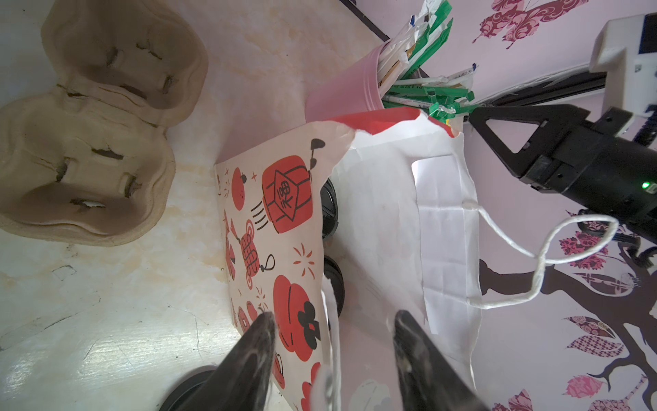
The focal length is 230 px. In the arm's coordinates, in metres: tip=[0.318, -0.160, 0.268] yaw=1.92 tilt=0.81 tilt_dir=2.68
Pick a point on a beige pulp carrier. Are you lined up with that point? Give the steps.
Beige pulp carrier: at (89, 142)
Going straight down, the gripper lands at: (210, 248)
Gap right in the picture: about -0.108 m
Gap up in the picture: about 0.103 m
Picture right, in the arm's axes = (cos(yaw), sin(yaw)) = (cos(1.92), sin(1.92)) = (-0.342, 0.940)
Picture up, in the arm's axes = (-sin(yaw), cos(yaw)) = (-0.940, -0.342)
Move = gap right * picture right + gap up * picture up = -0.108 * (-0.342, 0.940) + 0.103 * (-0.940, -0.342) = (-0.060, -0.137) m
New position = tip + move = (0.318, -0.160) + (-0.060, -0.137) = (0.258, -0.297) m
Distance to move = sqrt((-0.060)^2 + (-0.137)^2) = 0.150 m
Lined up (within 0.02 m)? 0.150 >= 0.02, so no
